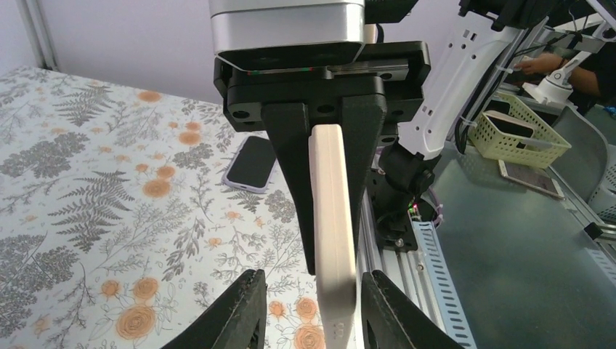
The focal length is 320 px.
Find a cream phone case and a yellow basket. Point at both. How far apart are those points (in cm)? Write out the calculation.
Cream phone case: at (334, 251), depth: about 9.7 cm
Yellow basket: at (495, 143), depth: about 78.6 cm
Gap across the image: about 47.0 cm
Depth gap = 78.6 - 9.7 = 68.9 cm
Straight-line distance = sqrt(gap across the image^2 + depth gap^2) = sqrt(47.0^2 + 68.9^2) = 83.4 cm
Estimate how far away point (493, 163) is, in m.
0.815
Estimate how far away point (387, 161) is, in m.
0.505
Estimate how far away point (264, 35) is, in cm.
8.2
